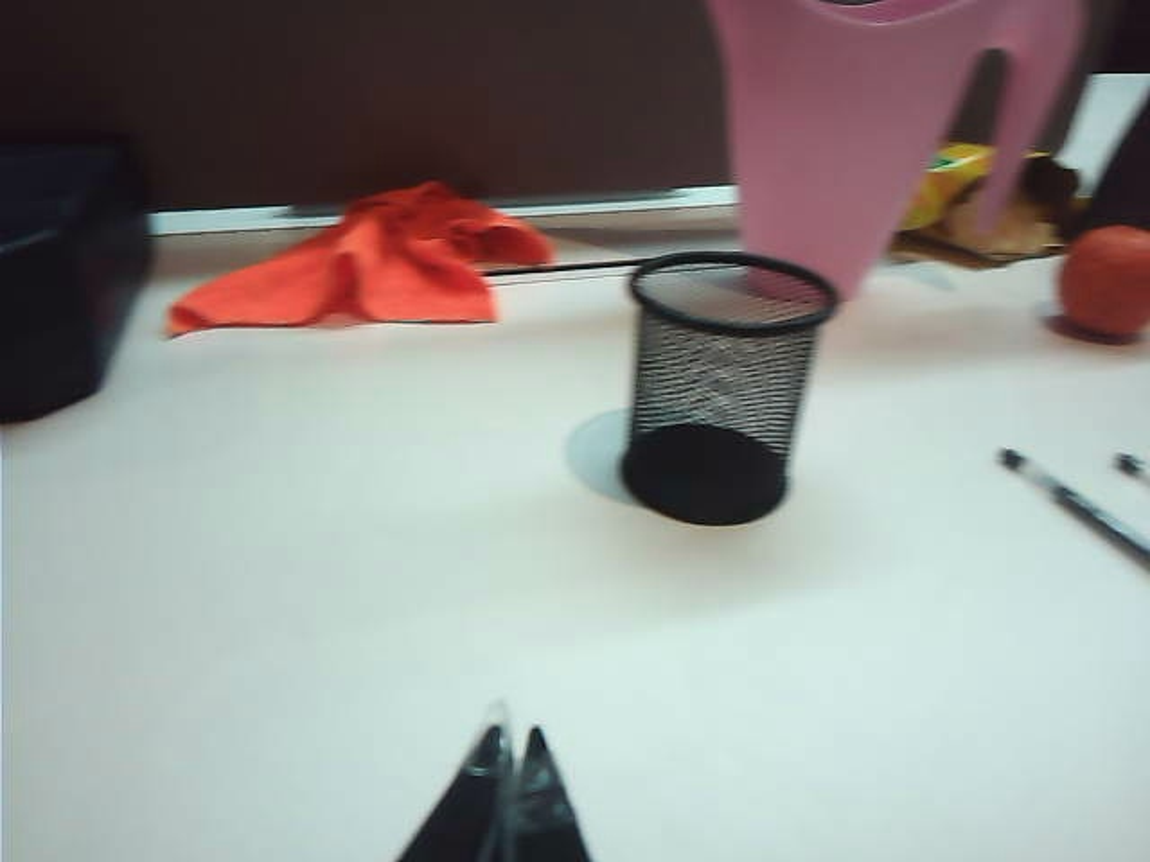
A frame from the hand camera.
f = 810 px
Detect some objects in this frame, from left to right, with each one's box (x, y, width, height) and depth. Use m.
- black box: [0, 142, 149, 280]; 0.413 m
- orange cloth: [169, 181, 383, 155]; 0.593 m
- black mesh pen holder: [622, 251, 215, 273]; 0.316 m
- pink plastic pitcher: [708, 0, 374, 296]; 0.502 m
- yellow snack bag: [898, 144, 96, 86]; 0.662 m
- black pen: [999, 449, 151, 122]; 0.384 m
- red ball: [1060, 226, 90, 110]; 0.527 m

